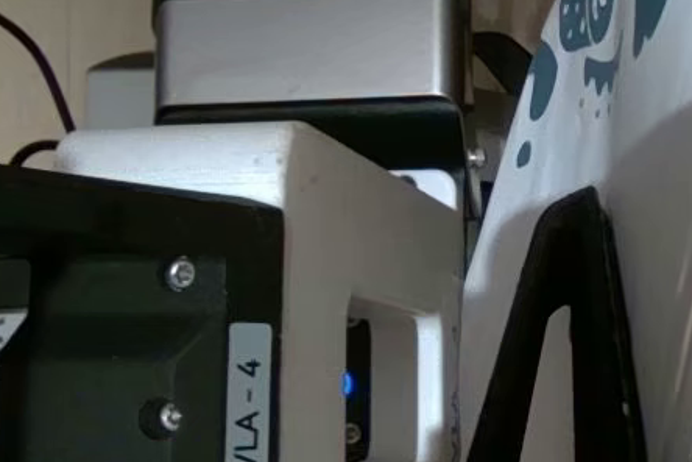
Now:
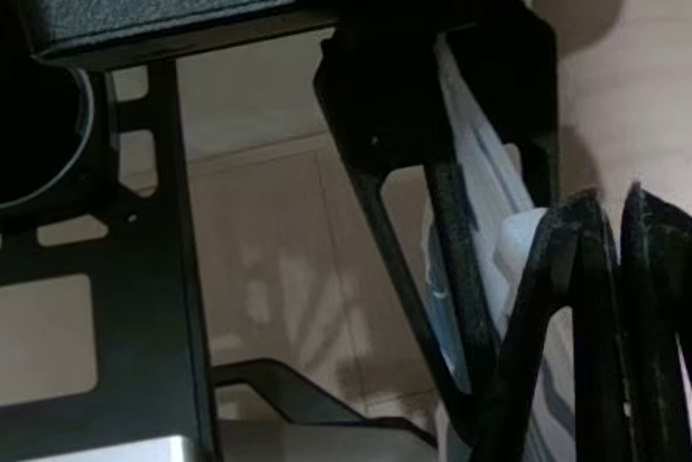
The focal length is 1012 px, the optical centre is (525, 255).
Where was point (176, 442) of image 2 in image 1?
out of view
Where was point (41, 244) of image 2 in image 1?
out of view
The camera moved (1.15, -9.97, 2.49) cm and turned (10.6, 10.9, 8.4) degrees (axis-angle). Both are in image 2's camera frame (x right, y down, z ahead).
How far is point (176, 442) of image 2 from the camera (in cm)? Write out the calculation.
In image 1: out of view, so can't triangulate
Estimated depth ≈ 43.2 cm
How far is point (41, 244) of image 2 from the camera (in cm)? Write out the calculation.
In image 1: out of view, so can't triangulate
Estimated depth ≈ 46.5 cm
